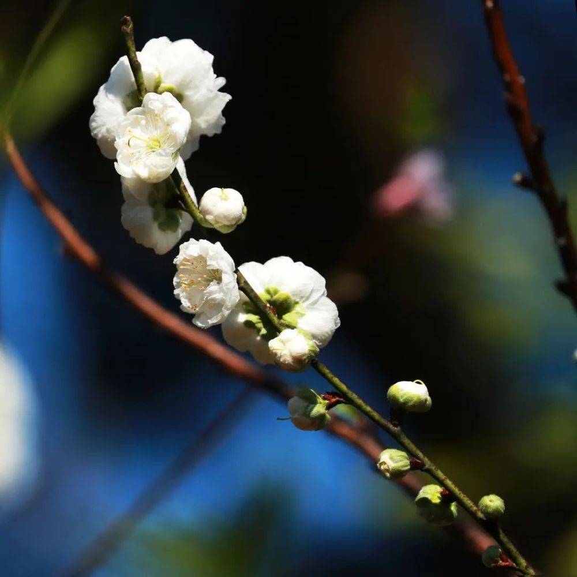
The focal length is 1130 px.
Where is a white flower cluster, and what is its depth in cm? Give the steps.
Position in the image: (219, 208)
Opposite edges: (120, 58), (291, 370)
Size in the image = √((291 - 120)² + (370 - 58)²) = 356 px
Physical size ≈ 9.9 cm
Distance from the camera = focal length × physical size / size in the image = 1130 × 9.9 / 356 = 31.4 cm
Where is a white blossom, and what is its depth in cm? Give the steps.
Position in the image: (160, 78)
Opposite edges: (94, 107), (224, 78)
Size in the image = √((224 - 94)² + (107 - 78)²) = 133 px
Physical size ≈ 3.8 cm
Distance from the camera = focal length × physical size / size in the image = 1130 × 3.8 / 133 = 32.3 cm
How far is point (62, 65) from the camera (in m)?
0.440
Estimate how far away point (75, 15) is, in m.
0.439
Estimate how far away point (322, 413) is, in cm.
29.1
